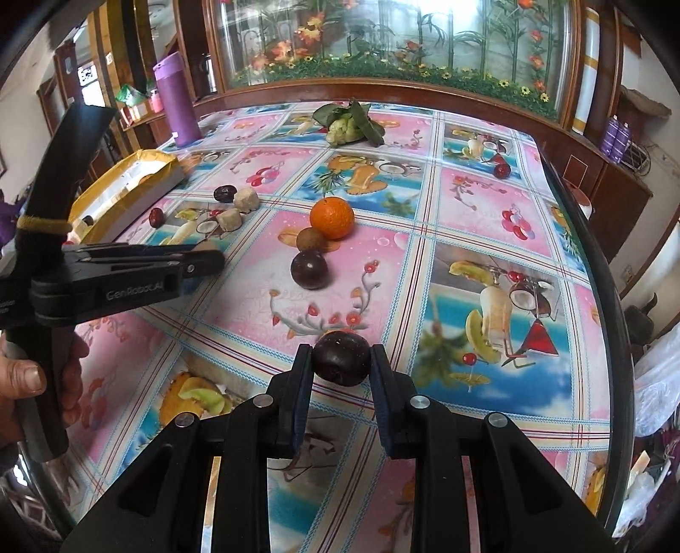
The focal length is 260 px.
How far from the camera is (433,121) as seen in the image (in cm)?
35.5

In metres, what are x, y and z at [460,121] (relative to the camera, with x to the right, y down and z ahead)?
(0.212, -0.280, 0.352)

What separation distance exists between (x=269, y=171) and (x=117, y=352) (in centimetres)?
25.9

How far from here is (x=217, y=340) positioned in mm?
157

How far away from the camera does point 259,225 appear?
0.745 feet

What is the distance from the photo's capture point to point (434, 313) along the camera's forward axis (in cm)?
16.2

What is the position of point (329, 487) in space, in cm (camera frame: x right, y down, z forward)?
(-0.4, 10.2, 10.2)

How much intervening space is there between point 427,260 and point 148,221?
0.320 meters

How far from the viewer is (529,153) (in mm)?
302

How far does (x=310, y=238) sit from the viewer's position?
7.29 inches

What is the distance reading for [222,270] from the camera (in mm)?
188

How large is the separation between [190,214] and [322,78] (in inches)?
44.73

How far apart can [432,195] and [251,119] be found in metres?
0.434

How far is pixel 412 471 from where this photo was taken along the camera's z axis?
10.4 centimetres

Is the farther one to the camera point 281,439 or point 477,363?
point 477,363

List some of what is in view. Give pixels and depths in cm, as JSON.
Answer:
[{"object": "dark plum", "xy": [341, 358], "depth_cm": 11.0}]

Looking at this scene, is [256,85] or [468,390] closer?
[468,390]
